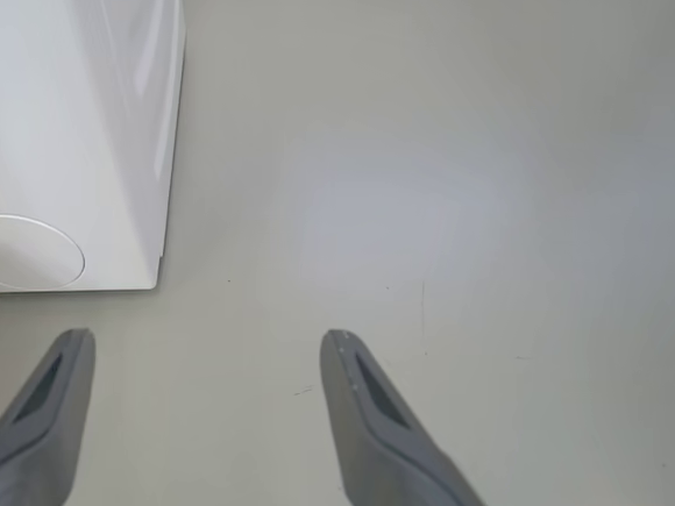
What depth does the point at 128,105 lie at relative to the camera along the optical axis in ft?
1.168

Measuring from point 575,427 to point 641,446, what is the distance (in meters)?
0.041

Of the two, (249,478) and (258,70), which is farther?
(258,70)

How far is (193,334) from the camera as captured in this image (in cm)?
45.1

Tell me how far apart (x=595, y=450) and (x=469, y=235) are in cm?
19.1

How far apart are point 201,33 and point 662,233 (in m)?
0.534

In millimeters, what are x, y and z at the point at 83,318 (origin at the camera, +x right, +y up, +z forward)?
(-209, -57, 447)

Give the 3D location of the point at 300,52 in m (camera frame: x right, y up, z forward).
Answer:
(-0.042, 0.238, 0.691)

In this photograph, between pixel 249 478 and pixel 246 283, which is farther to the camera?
pixel 246 283

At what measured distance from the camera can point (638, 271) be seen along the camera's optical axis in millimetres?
527

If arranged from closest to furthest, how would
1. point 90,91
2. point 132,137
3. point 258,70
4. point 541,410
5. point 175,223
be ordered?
point 90,91
point 132,137
point 541,410
point 175,223
point 258,70

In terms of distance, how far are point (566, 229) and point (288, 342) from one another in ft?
0.865

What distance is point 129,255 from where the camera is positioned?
0.415m

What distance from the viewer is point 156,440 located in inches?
15.55

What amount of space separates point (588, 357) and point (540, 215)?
0.453 ft

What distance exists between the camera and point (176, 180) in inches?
21.53

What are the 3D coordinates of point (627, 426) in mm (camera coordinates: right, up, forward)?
(194, -119, 443)

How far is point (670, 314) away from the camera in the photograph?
19.83 inches

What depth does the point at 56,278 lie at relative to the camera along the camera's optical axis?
42.7 cm

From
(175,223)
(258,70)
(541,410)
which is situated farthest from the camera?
(258,70)

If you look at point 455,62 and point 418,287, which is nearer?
point 418,287

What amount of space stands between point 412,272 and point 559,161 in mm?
201

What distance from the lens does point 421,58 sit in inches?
27.42
